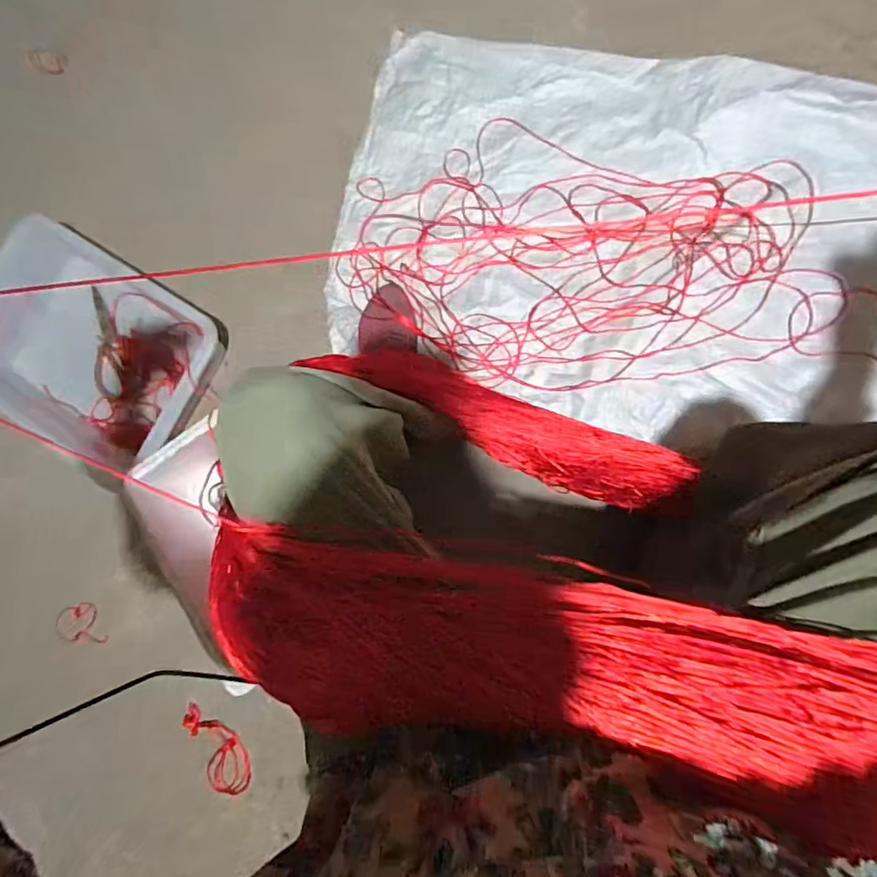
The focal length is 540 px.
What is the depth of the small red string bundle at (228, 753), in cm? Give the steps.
Opposite edges: (193, 702), (238, 795)
Physical size across the view ≈ 16.4 cm
Size in the image = √((238 − 193)² + (795 − 702)²) = 103 px
Depth = focal length × physical size ÷ size in the image = 540 × 16.4 ÷ 103 = 86.0 cm
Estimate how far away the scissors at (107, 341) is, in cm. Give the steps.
Opposite edges: (100, 290), (104, 396)
Physical size across the view ≈ 17.8 cm
Size in the image = √((104 − 100)² + (396 − 290)²) = 106 px
Depth = focal length × physical size ÷ size in the image = 540 × 17.8 ÷ 106 = 90.7 cm
